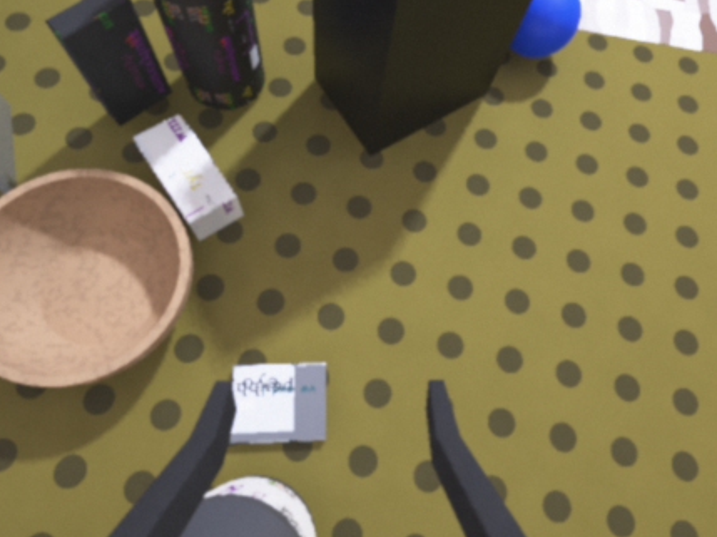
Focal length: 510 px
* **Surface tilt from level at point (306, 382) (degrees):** 0
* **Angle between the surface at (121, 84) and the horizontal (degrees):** 90
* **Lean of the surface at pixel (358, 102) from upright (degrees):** 0
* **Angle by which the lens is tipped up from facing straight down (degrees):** 17
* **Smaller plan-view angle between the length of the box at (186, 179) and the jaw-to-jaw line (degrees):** 54
